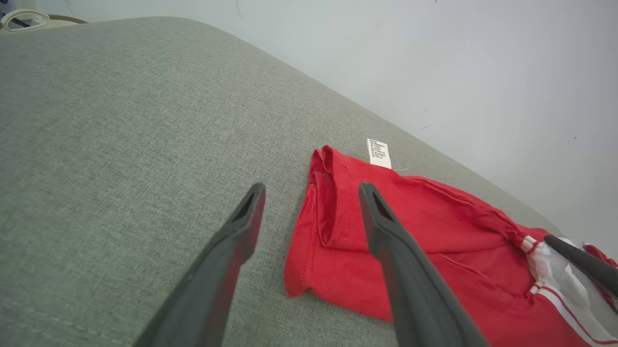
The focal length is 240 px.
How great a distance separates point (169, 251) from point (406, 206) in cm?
20.0

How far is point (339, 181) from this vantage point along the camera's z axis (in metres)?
0.183

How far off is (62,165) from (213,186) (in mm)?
85

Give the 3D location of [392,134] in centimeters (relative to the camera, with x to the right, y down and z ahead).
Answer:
(13.5, -8.2, 36.9)

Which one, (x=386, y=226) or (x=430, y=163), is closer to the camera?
(x=386, y=226)

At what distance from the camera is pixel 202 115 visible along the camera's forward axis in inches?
7.81

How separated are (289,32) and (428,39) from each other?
0.309 m

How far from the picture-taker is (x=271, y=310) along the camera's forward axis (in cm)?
13.9

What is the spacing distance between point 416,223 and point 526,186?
28.79 inches

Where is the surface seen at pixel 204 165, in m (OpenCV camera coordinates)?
(-0.075, -0.015, 0.170)

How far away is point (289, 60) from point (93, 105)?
482mm

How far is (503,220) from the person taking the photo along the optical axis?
0.829 ft

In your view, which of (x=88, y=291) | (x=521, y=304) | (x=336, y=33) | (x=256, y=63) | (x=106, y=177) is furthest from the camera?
(x=336, y=33)

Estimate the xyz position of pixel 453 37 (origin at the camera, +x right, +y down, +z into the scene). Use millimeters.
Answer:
(321, -327, 490)

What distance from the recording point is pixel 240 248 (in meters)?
0.079

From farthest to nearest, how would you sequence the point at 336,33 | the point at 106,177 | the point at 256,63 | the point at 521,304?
the point at 336,33
the point at 256,63
the point at 521,304
the point at 106,177

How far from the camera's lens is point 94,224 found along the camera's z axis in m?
0.122

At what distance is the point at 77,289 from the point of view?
4.20 inches

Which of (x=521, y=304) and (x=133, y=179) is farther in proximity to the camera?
(x=521, y=304)

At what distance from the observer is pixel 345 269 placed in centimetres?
15.7

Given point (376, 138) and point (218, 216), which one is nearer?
point (218, 216)

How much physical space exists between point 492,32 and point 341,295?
0.641 meters

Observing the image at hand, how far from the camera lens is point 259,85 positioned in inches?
10.87
